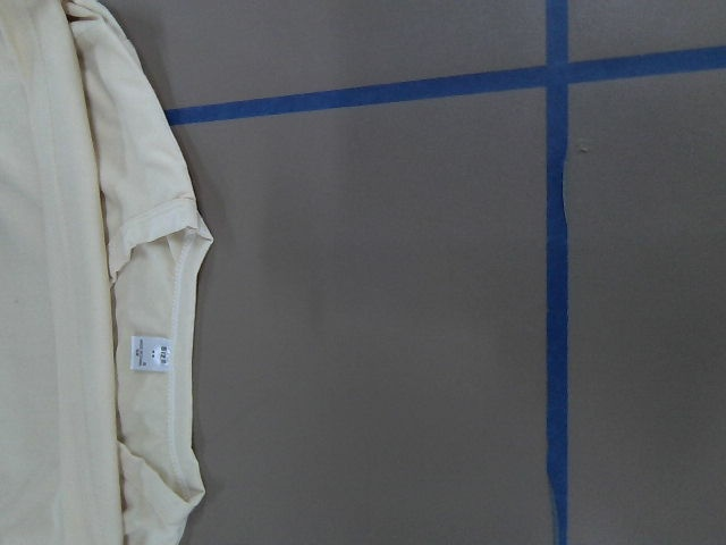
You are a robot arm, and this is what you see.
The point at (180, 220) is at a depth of 11.9 in.
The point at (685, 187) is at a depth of 9.4 in.
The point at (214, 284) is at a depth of 12.2 in.
